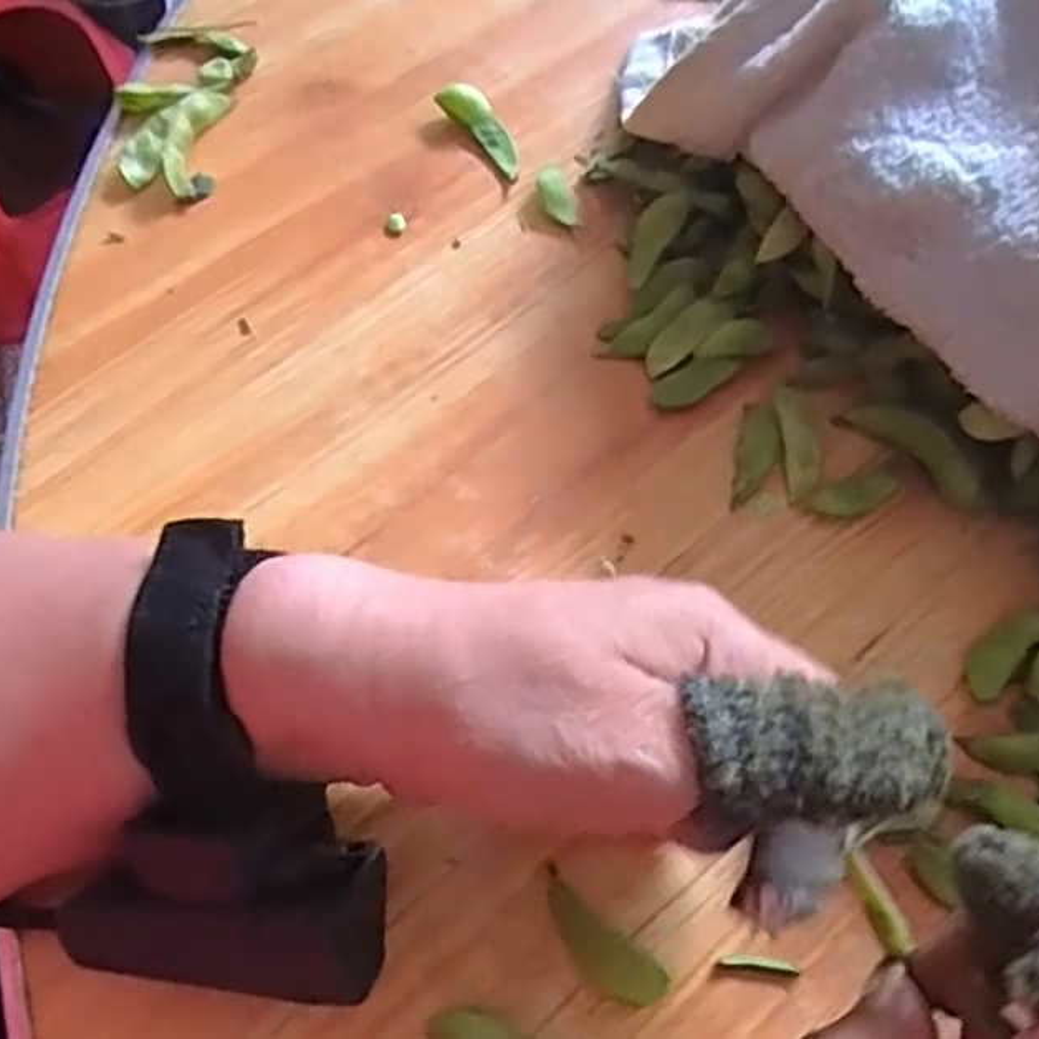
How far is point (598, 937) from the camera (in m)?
0.252
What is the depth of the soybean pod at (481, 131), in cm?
37.7
